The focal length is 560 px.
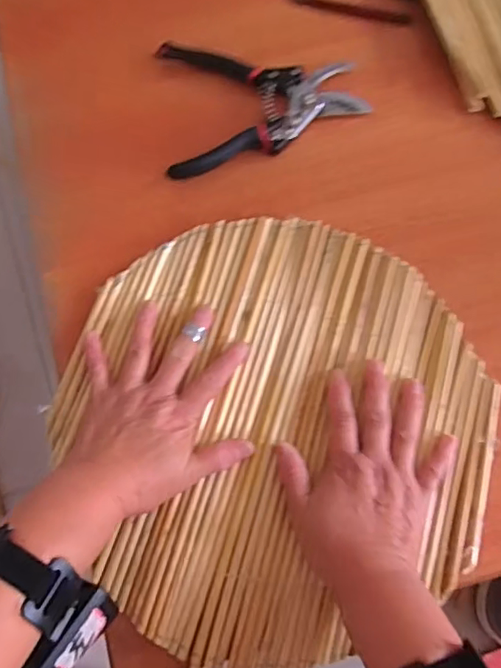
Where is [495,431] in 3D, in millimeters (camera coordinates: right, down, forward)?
(196, 78, 445)

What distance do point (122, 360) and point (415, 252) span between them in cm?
27.4

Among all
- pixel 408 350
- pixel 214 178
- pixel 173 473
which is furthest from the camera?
pixel 214 178

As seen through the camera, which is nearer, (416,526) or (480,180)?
(416,526)

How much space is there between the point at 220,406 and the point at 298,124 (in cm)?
26.9

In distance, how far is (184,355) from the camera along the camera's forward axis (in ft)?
1.470

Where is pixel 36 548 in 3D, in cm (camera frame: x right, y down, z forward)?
(-12.6, 12.6, 33.5)

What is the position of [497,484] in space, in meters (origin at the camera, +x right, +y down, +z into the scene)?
(0.195, 0.118, 0.439)

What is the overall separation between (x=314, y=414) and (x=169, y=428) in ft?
0.386

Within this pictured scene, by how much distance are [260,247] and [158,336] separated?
11.8 cm

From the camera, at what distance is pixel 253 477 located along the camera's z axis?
437 millimetres

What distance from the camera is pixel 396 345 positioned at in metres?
0.461

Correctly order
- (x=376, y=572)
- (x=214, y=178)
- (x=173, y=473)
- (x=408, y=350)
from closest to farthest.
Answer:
(x=376, y=572), (x=173, y=473), (x=408, y=350), (x=214, y=178)

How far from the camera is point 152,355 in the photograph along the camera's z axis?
0.454m

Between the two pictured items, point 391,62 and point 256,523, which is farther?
point 391,62

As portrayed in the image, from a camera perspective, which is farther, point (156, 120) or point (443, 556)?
point (156, 120)

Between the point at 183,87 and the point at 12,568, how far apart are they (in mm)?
437

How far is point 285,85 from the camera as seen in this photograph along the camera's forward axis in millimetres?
523

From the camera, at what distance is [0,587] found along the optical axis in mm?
315

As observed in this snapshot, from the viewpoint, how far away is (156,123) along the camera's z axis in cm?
52.7

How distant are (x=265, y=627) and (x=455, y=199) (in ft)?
1.272

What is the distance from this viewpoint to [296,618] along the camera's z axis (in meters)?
0.412

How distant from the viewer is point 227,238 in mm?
488
